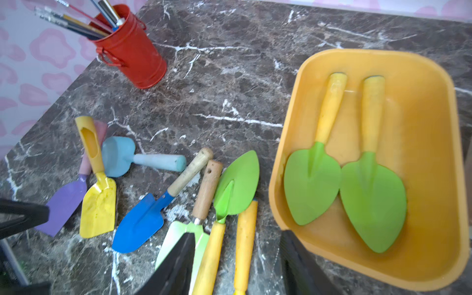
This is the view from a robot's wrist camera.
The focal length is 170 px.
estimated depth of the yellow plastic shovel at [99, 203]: 0.30 m
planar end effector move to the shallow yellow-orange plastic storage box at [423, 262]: Right by 0.17 m and down by 0.06 m
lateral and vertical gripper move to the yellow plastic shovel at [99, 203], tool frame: Left by 0.25 m and down by 0.13 m
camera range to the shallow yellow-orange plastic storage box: 0.15 m
